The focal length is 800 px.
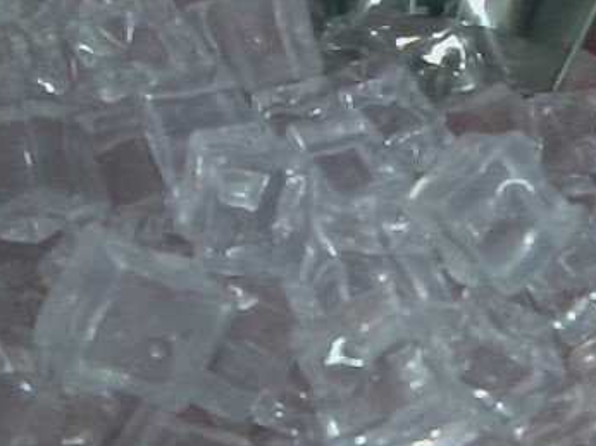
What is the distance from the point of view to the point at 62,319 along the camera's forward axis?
0.156 m

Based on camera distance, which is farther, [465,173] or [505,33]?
[505,33]

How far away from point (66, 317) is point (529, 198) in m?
0.099

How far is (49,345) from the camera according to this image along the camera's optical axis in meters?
0.154

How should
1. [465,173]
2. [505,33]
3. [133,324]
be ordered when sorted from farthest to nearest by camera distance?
[505,33] → [465,173] → [133,324]

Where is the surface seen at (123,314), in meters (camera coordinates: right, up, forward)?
(-0.032, -0.017, 0.152)

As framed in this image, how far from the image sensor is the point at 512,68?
0.645 ft

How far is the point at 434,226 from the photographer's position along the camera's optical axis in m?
0.172

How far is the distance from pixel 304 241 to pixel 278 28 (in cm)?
5.1

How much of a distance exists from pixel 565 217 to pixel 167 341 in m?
0.090

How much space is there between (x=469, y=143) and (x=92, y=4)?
9.1 cm

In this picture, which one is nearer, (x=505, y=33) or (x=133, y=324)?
(x=133, y=324)

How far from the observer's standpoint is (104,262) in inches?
6.17

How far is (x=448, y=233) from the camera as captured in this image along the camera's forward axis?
0.172 meters

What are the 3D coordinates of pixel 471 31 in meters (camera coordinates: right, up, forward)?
(0.044, 0.049, 0.199)

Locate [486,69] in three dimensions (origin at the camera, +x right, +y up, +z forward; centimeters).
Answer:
(4.7, 3.8, 19.5)

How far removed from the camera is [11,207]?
16.6 centimetres

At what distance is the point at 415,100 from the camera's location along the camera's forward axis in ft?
0.596

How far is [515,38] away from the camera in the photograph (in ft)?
0.656

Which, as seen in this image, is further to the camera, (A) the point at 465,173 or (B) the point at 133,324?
(A) the point at 465,173

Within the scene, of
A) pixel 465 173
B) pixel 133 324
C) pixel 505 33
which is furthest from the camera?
pixel 505 33
